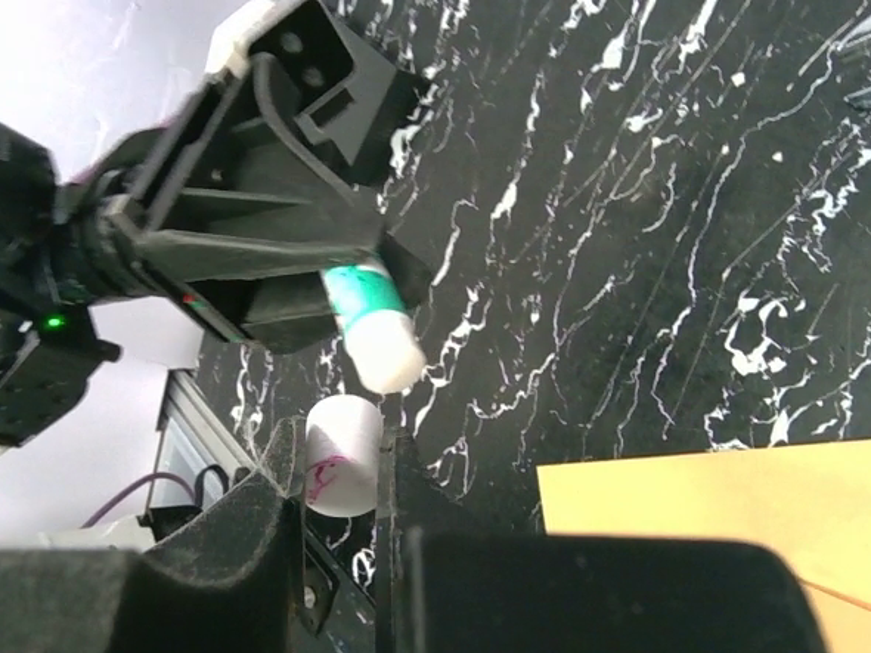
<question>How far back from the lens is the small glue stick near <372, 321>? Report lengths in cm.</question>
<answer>17.5 cm</answer>
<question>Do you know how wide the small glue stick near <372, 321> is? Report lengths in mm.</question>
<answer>18 mm</answer>
